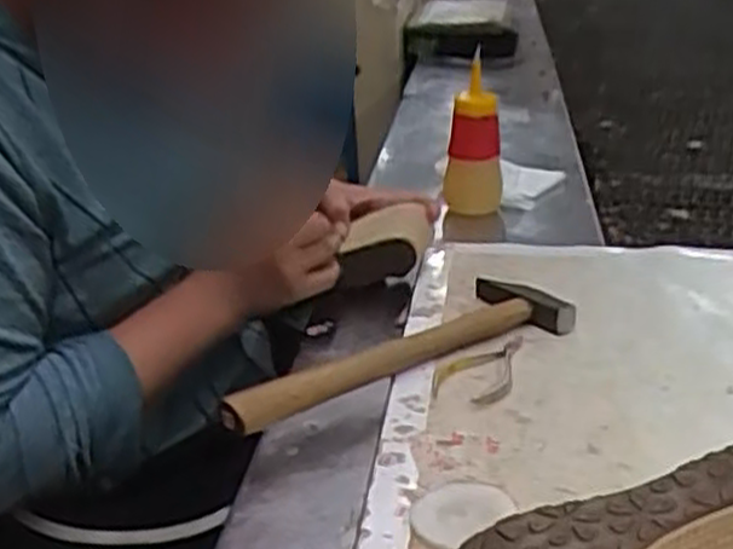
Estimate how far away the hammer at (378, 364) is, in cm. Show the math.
Opposite edges: (221, 413), (570, 302)
Real size across the line of sight ≈ 26.2 cm
Size in pixels = √((570 - 221)² + (413 - 302)²) = 366 px
Focal length ≈ 930 px
Depth = focal length × real size / size in pixels = 930 × 26.2 / 366 = 66.6 cm
